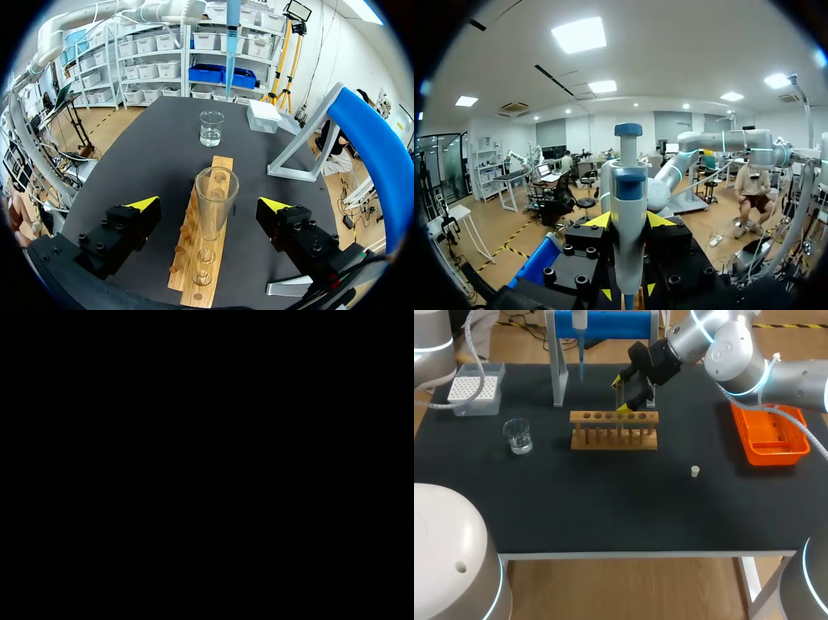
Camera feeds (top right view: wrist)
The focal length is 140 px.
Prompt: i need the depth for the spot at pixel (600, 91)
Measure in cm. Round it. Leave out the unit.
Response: 311

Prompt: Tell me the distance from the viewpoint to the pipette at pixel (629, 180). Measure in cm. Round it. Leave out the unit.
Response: 9

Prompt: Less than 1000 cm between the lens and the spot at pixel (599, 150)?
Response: yes

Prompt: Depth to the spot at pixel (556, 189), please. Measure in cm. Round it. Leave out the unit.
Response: 146

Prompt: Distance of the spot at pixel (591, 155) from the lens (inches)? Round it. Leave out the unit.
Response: 202

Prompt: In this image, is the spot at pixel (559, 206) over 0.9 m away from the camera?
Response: yes

